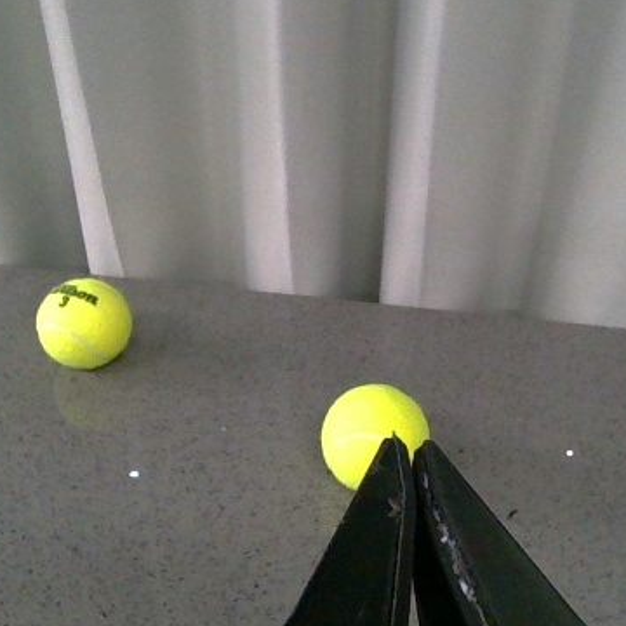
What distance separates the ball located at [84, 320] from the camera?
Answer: 50.2 cm
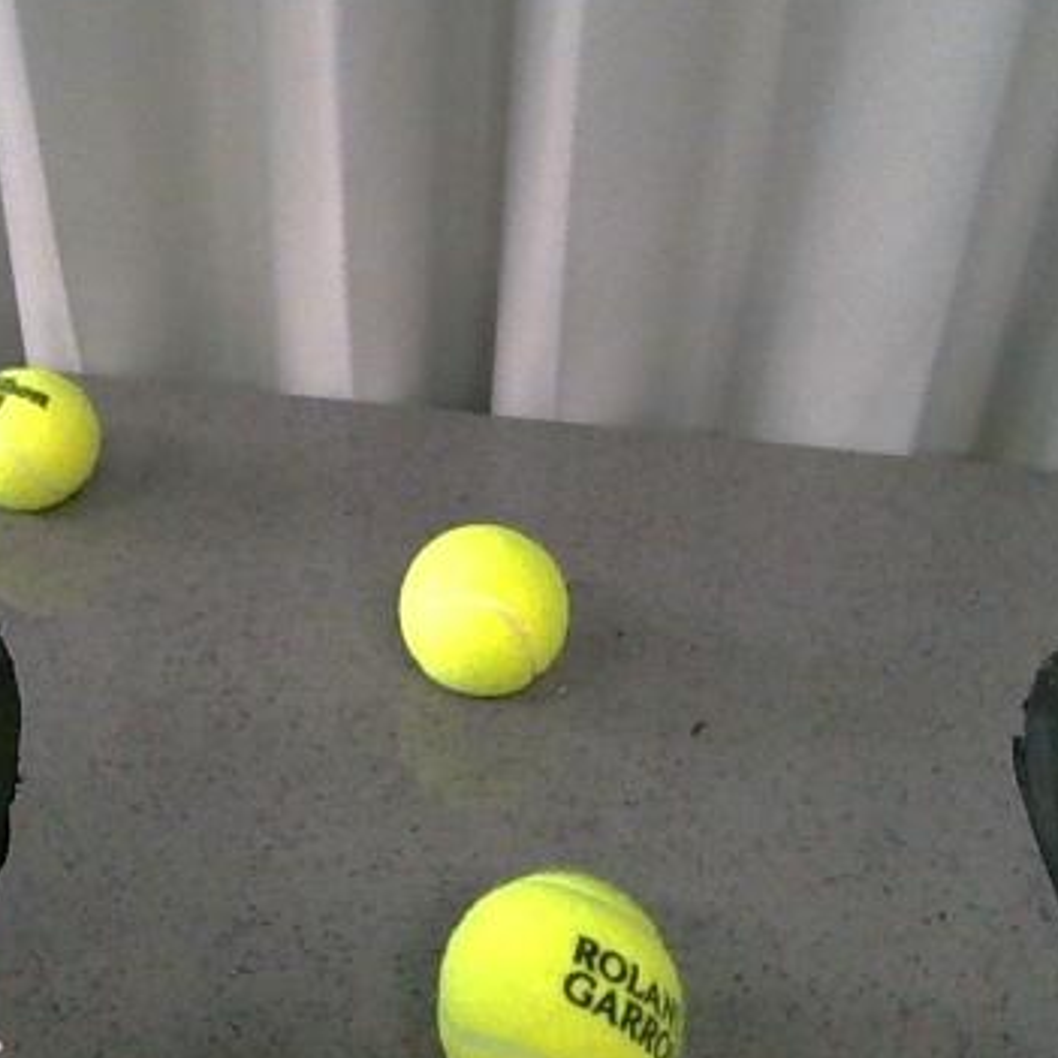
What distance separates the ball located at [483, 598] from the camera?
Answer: 45.4 cm
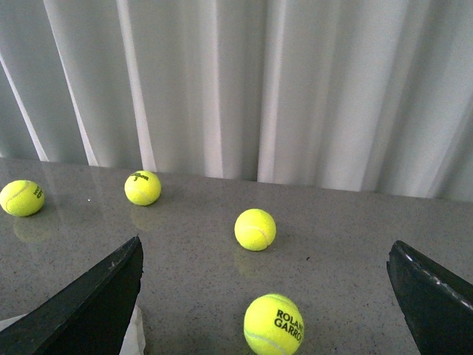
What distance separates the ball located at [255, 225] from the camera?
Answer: 45.4 cm
